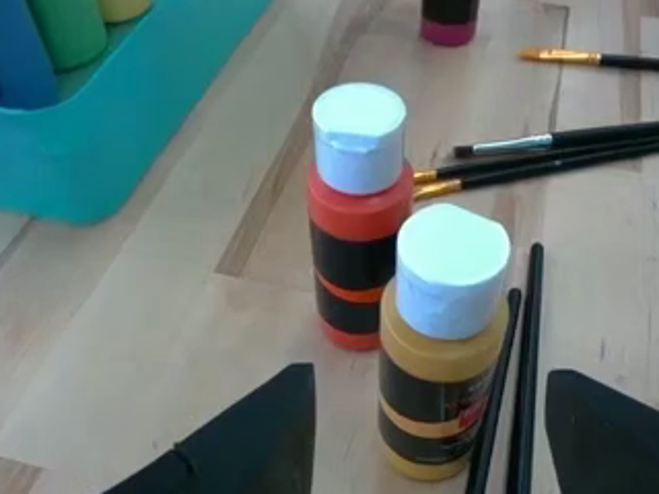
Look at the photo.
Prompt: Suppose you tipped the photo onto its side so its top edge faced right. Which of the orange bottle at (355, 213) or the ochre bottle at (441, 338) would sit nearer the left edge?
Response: the ochre bottle

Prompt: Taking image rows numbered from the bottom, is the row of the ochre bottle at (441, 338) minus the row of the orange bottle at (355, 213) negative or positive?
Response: negative

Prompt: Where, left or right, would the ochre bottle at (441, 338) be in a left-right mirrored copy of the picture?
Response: left

